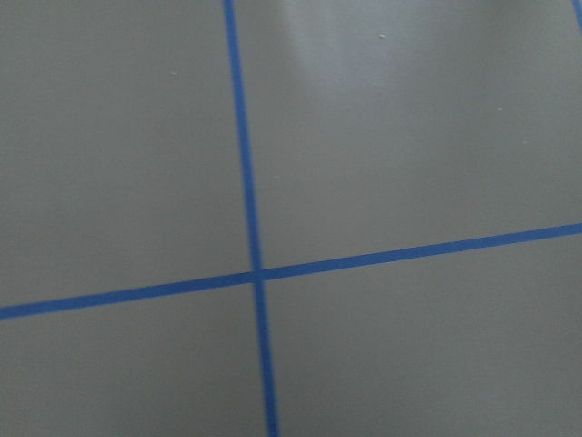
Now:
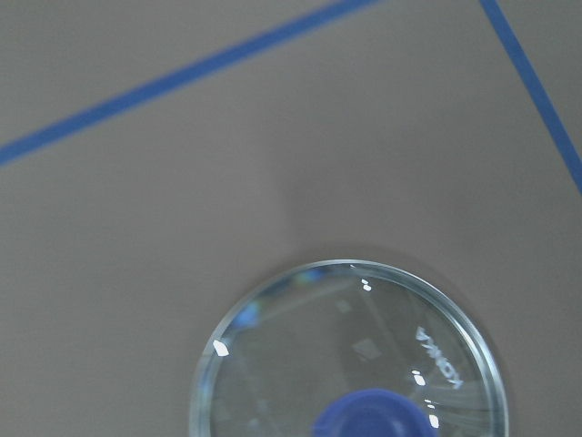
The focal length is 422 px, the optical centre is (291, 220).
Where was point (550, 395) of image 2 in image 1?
out of view
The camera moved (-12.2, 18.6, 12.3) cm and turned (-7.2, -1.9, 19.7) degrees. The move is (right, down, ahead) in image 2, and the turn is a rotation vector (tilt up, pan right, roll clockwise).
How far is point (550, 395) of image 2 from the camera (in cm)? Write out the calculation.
Match in image 1: out of view, so can't triangulate
Depth ≈ 24.4 cm
